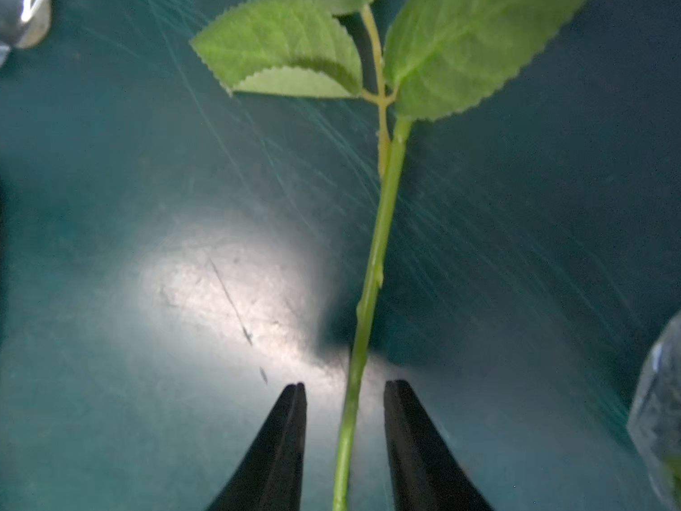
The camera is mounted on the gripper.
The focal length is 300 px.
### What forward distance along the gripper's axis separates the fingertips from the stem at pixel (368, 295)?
~2.0 centimeters

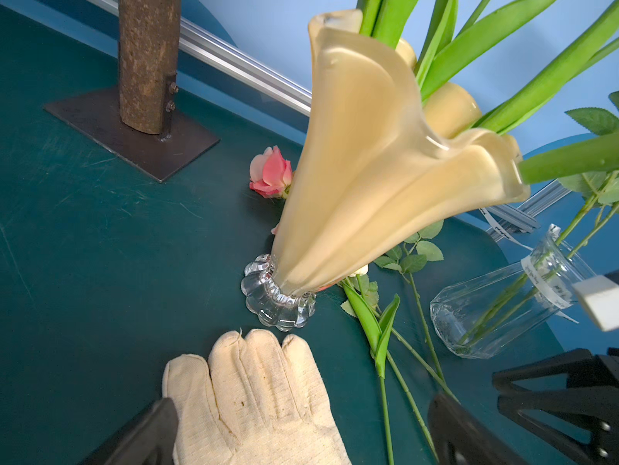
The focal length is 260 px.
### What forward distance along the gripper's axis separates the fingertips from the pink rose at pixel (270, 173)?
~28.5 centimeters

